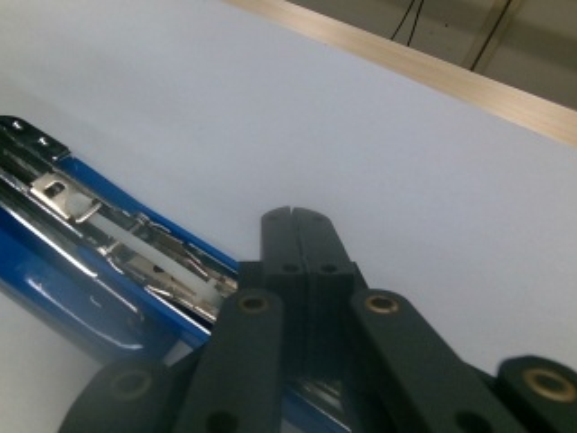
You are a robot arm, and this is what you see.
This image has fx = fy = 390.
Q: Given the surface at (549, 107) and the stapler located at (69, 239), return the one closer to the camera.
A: the stapler located at (69, 239)
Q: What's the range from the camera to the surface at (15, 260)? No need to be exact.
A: 5 inches
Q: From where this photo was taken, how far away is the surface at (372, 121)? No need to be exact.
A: 9 inches
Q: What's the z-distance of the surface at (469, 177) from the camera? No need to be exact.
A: 8 inches
